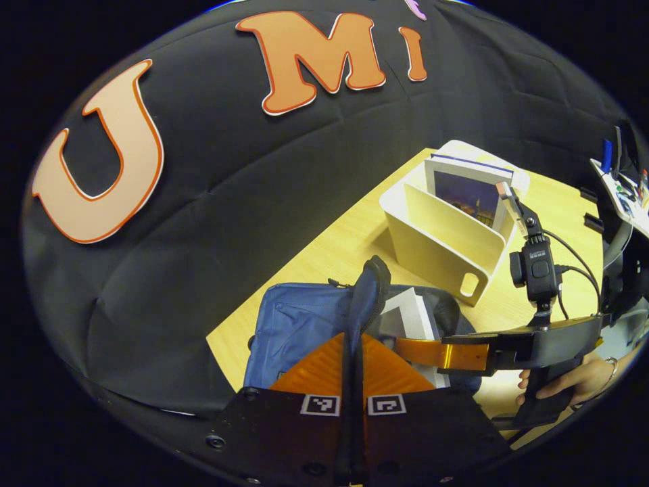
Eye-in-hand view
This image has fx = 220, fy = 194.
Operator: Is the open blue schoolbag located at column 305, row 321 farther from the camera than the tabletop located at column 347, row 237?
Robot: Nope
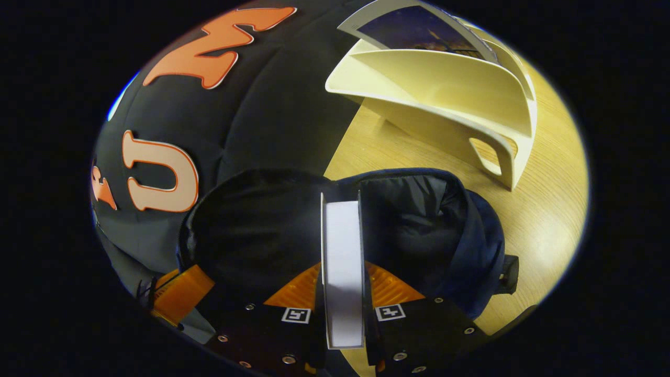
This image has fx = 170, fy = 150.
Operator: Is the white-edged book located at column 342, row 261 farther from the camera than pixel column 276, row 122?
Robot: Nope
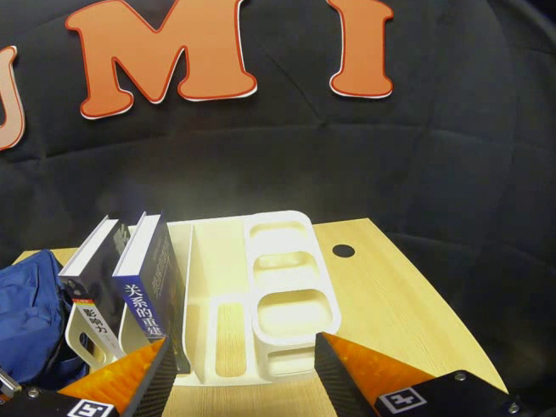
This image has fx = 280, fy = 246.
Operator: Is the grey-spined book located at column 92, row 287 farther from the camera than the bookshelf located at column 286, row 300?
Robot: Nope
